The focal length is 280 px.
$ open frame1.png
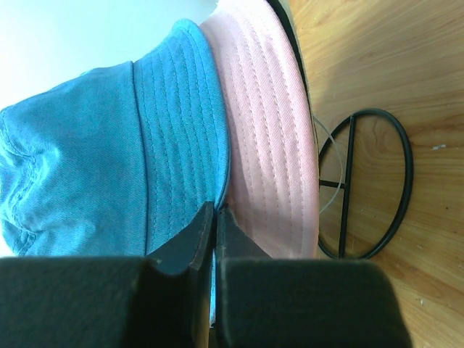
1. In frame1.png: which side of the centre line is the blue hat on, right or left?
left
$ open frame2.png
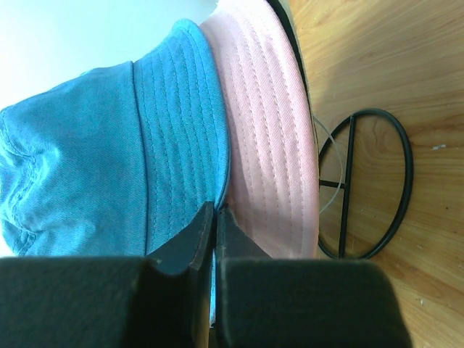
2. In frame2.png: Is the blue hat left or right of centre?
left
